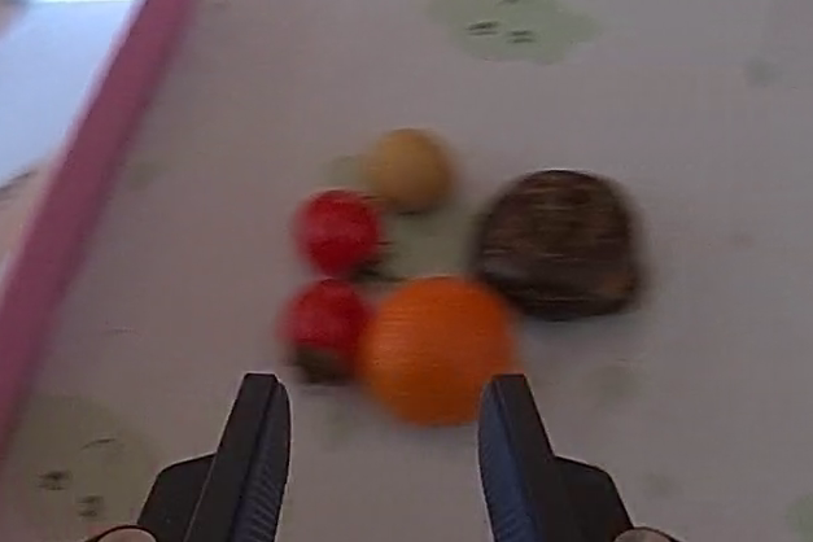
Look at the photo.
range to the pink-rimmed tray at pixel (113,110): 268 mm
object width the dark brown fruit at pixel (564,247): 49 mm
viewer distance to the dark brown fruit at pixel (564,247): 214 mm
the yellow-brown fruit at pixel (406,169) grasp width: 30 mm
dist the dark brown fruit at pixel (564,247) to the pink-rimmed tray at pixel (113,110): 160 mm
